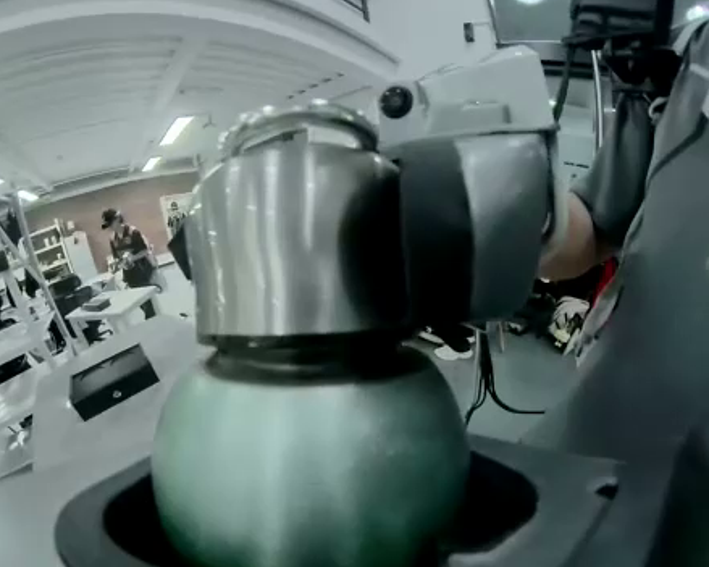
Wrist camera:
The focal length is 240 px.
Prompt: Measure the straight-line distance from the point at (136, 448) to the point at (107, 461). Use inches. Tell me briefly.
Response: It comes to 3.1 in.

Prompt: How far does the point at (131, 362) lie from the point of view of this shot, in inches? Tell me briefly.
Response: It's about 18.7 in away.

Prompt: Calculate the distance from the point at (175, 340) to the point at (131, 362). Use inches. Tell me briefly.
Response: Somewhere around 9.4 in.

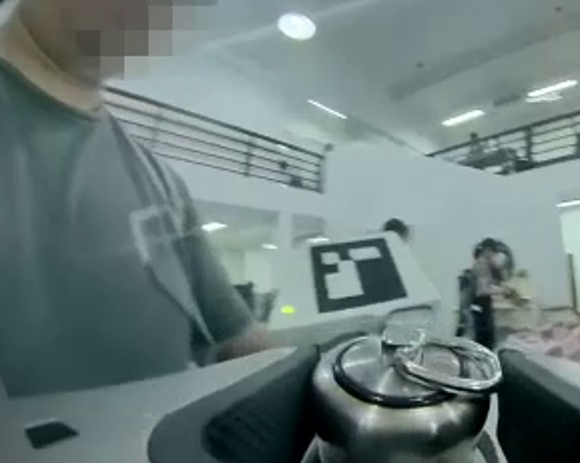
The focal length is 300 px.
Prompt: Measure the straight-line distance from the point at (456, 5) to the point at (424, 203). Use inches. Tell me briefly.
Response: It comes to 130.3 in.

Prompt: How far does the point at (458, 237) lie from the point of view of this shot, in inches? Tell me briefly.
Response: It's about 135.0 in away.

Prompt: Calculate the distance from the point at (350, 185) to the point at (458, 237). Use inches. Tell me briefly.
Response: Somewhere around 87.7 in.

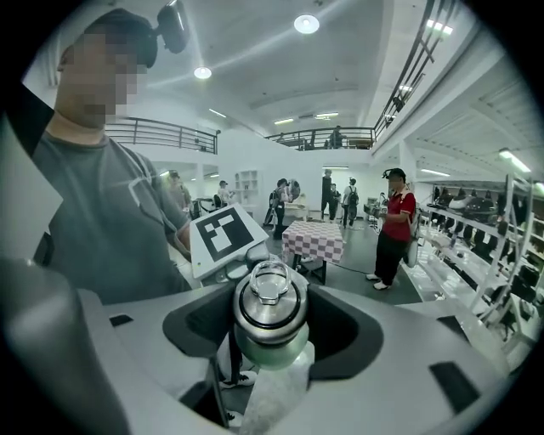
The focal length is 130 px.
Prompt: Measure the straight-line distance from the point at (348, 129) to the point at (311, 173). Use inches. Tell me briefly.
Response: It comes to 109.5 in.

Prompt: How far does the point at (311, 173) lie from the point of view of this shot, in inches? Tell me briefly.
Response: It's about 136.9 in away.

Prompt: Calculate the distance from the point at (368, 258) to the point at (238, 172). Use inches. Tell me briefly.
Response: Somewhere around 176.3 in.

